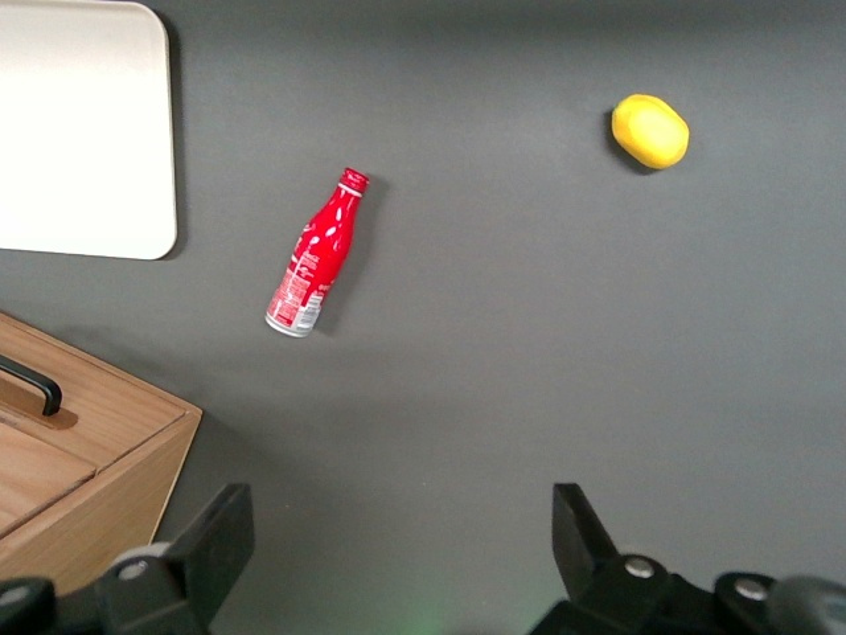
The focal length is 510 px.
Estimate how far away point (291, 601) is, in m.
0.674
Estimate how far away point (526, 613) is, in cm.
65.1
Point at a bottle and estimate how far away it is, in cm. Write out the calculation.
Position in the image: (321, 250)
Edge pixels: (283, 331), (358, 172)
Size in the image = √((358 − 283)² + (331 − 172)²) = 176 px
Physical size ≈ 18.4 cm
Depth = focal length × physical size / size in the image = 510 × 18.4 / 176 = 53.3 cm
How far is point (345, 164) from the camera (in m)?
0.549
